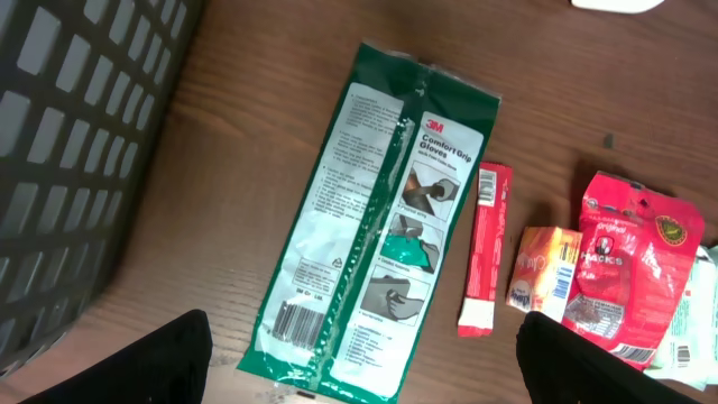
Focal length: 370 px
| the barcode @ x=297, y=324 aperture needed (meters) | 0.04 |
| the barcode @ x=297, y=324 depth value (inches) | 12 |
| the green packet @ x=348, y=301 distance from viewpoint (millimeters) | 305 |
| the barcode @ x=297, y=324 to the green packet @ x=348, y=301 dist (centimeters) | 5 |
